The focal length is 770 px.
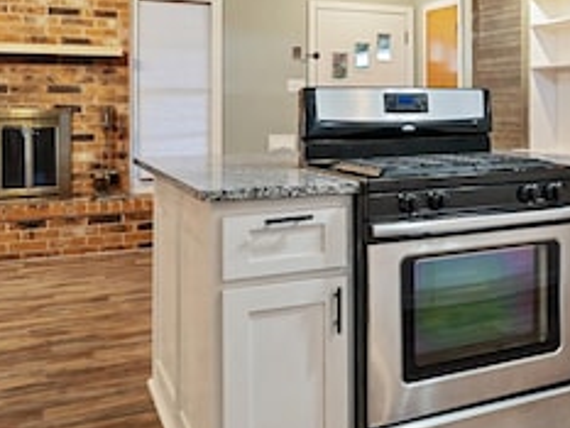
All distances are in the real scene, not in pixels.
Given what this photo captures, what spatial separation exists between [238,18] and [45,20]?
149 centimetres

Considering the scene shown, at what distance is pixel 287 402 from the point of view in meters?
2.26

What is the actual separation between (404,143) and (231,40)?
4393 mm

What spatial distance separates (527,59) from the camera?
5.40 metres

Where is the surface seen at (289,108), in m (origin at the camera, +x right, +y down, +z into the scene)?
(0.07, -0.97, 7.18)

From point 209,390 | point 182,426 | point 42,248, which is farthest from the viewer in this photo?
point 42,248

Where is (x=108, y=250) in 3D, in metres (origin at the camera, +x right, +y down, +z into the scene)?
(-1.27, 0.25, 6.49)

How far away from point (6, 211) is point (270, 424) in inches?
176

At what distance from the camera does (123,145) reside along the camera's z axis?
6.81 metres

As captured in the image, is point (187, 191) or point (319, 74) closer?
point (187, 191)

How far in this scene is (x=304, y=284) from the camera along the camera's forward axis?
7.34 ft

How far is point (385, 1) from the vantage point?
285 inches

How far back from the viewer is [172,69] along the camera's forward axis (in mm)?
6891

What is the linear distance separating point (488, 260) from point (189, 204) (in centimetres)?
93

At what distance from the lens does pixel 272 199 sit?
2.17 m

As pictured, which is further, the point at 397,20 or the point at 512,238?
the point at 397,20

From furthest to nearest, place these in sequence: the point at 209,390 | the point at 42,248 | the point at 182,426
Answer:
the point at 42,248, the point at 182,426, the point at 209,390

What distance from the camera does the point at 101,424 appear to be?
312 cm

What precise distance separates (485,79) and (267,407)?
174 inches

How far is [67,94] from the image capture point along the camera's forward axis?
6.65 metres

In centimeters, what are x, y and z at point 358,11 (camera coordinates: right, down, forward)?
(68, -191, 717)

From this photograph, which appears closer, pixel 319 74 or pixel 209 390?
pixel 209 390

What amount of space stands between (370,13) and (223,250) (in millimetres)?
5510
